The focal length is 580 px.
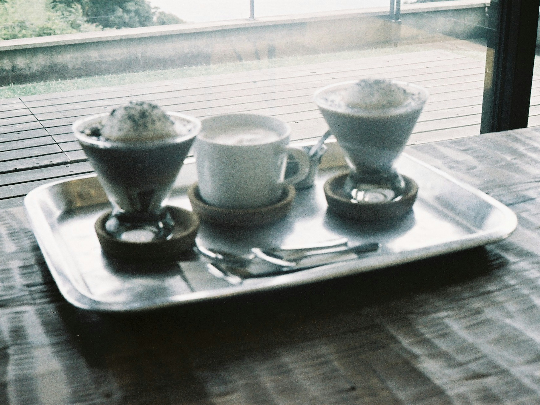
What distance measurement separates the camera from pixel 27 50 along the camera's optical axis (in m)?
1.52

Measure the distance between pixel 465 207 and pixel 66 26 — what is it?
1.25 m

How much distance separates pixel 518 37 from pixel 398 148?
38.1 inches

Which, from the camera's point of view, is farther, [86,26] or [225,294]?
[86,26]

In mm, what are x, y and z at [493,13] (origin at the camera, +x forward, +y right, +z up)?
(1385, 538, 453)

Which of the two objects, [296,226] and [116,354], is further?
[296,226]

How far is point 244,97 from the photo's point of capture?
5.84ft

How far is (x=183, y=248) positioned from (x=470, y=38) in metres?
1.29

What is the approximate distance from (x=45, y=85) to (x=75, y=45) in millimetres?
230

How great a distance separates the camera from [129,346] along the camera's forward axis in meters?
0.39

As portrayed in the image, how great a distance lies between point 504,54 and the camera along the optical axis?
1.37m

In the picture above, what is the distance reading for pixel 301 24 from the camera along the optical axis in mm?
1713

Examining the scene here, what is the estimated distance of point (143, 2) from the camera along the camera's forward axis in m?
1.56

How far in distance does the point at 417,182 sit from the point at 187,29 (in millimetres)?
1174

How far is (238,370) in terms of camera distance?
0.36 m

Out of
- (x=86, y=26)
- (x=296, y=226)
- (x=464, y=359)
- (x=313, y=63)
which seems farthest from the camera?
(x=313, y=63)

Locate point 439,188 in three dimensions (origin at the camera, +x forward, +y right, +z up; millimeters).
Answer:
(618, 182, 15)

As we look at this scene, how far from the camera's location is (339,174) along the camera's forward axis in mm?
612

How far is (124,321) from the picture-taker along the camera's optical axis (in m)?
0.41

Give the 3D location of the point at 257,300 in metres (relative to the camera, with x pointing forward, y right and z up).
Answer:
(0.43, -0.01, -0.07)

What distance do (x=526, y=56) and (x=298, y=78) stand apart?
0.72 metres

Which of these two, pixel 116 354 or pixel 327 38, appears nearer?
pixel 116 354

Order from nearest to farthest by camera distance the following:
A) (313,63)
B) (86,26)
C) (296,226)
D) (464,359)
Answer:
(464,359)
(296,226)
(86,26)
(313,63)
